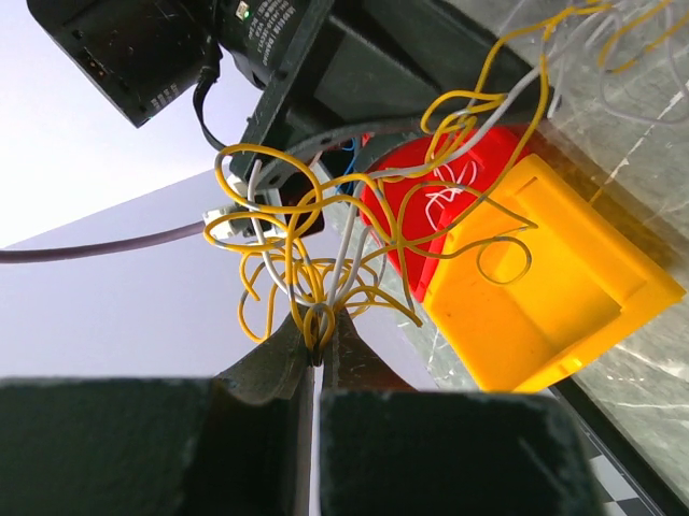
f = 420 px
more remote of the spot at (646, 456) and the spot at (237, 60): spot at (646, 456)
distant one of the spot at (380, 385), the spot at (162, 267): spot at (162, 267)
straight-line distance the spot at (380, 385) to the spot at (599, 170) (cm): 25.7
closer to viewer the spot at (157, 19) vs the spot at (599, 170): spot at (157, 19)
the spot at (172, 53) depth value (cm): 20.8
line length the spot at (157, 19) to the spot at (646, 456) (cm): 44.9
